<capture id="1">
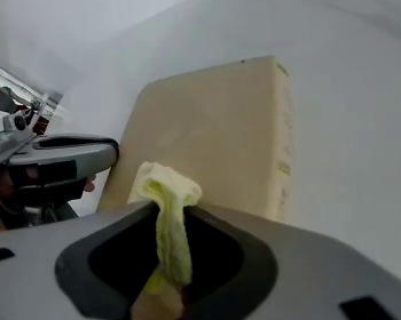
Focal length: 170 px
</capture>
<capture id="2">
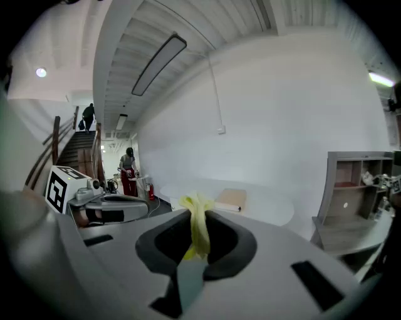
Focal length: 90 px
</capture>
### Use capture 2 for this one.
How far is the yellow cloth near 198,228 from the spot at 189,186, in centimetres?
95.1 cm.

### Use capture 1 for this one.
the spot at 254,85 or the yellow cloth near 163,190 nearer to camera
The yellow cloth near 163,190.

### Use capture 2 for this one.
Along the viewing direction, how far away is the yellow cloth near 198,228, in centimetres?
8.7 cm.

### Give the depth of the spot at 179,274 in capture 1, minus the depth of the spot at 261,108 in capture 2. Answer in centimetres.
-61.7 cm.

